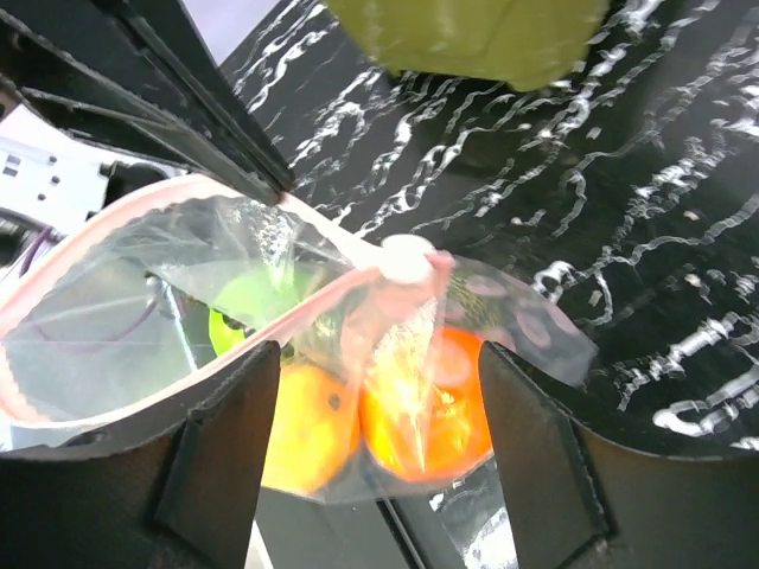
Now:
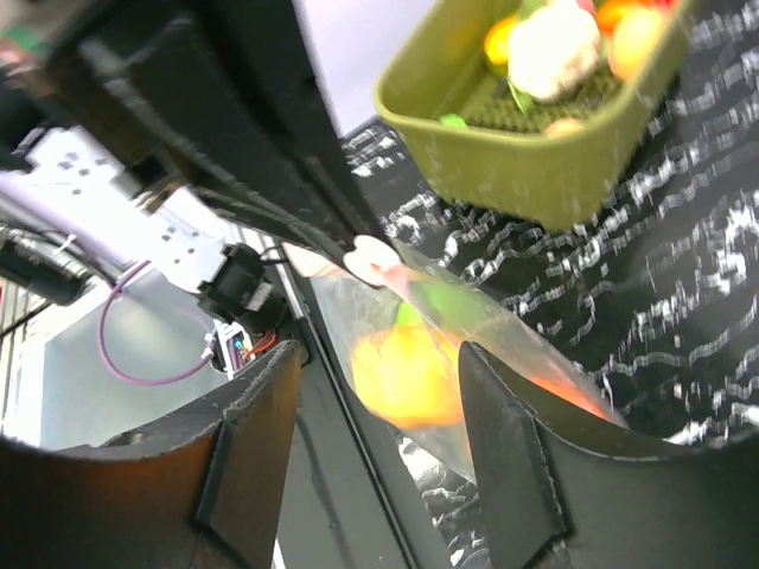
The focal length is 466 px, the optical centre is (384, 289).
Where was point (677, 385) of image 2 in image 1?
[690, 276]
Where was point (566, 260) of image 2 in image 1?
[546, 130]
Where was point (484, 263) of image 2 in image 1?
[445, 149]
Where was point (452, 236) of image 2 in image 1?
[404, 120]
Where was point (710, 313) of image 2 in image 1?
[736, 172]
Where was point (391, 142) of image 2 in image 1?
[323, 9]
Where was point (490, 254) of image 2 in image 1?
[450, 133]
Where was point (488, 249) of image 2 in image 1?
[447, 128]
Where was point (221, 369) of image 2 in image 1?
[168, 316]
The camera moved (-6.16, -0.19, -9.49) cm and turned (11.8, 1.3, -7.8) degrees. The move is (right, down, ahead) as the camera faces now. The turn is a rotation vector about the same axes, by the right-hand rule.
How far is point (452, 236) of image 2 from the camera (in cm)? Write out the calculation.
In image 1: (404, 120)
Lens distortion: small
Without the rotation = (404, 120) rotated by (-11.8, -1.3, 7.8) degrees = (408, 226)
Disparity in x = 408 - 452 = -44 px
Pixels from centre = 408 - 384 = 24 px
Depth = (focal length * move right - pixels from centre * move ahead) / disparity = (466 * (-6.16) - 24 * (-9.49)) / (-44) = (-2870.56 - (-227.76)) / (-44) = -2642.8 / (-44) = 60.1 cm
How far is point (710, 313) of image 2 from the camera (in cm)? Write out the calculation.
In image 1: (736, 172)
Lens distortion: small
Without the rotation = (736, 172) rotated by (-11.8, -1.3, 7.8) degrees = (719, 317)
Disparity in x = 719 - 710 = 9 px, too small to triangulate
Depth by eye: about 43.9 cm
